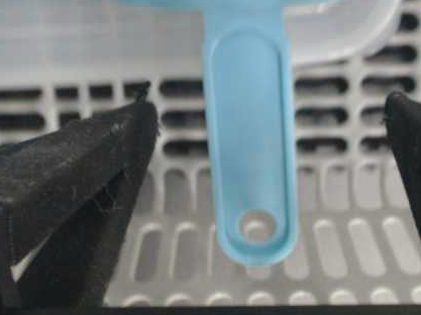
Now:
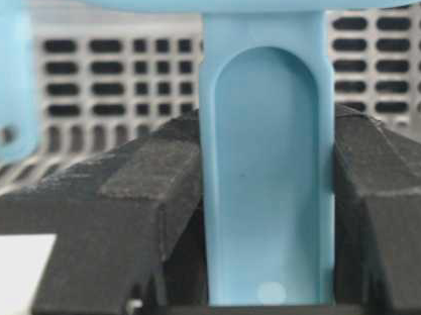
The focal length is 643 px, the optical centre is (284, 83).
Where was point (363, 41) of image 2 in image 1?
[409, 47]
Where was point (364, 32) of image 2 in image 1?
[412, 35]
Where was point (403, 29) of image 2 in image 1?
out of view
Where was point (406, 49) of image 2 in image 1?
out of view
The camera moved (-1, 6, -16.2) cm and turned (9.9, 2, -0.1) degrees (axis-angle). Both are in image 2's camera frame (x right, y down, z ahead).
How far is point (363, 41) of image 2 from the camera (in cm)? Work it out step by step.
Match in image 1: (409, 47)
Lens distortion: small
Corrected for the turn = (409, 47) rotated by (-9.9, -2, 0.1) degrees = (386, 159)
Parallax in y = 159 − 41 = 118 px
Pixels from centre = 159 − 83 = 76 px
Depth = (focal length × move down − pixels from centre × move ahead) ÷ parallax = (643 × 6 − 76 × (-16.2)) ÷ 118 = (3858 − (-1231.2)) ÷ 118 = 5089.2 ÷ 118 = 43.1 cm
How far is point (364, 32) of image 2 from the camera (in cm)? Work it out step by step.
Match in image 1: (412, 35)
Lens distortion: small
Corrected for the turn = (412, 35) rotated by (-9.9, -2, 0.1) degrees = (389, 147)
Parallax in y = 147 − 32 = 115 px
Pixels from centre = 147 − 83 = 64 px
Depth = (focal length × move down − pixels from centre × move ahead) ÷ parallax = (643 × 6 − 64 × (-16.2)) ÷ 115 = (3858 − (-1036.8)) ÷ 115 = 4894.8 ÷ 115 = 42.6 cm
